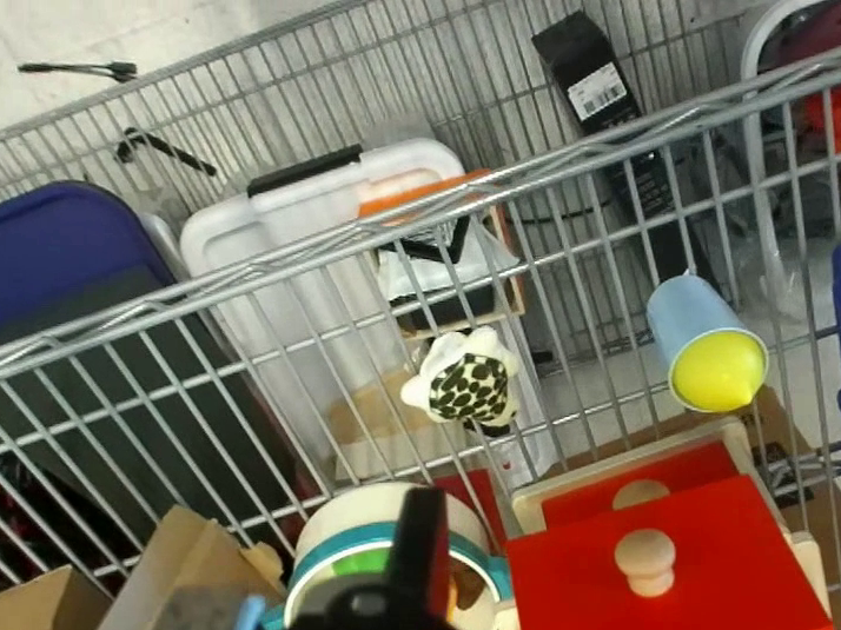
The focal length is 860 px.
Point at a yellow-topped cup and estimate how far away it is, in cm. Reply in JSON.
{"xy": [712, 349], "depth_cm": 40.6}
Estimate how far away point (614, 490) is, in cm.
51.5
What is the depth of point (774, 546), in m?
0.35
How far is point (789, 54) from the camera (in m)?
0.86
